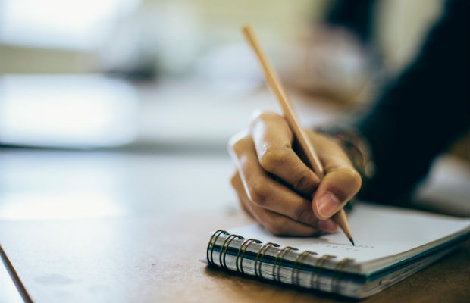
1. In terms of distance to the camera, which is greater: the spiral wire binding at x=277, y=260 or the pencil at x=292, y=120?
the pencil
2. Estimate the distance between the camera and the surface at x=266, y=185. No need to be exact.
roughly 43cm
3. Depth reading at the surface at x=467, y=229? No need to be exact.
roughly 46cm
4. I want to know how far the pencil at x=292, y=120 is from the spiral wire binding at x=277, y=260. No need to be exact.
roughly 12cm
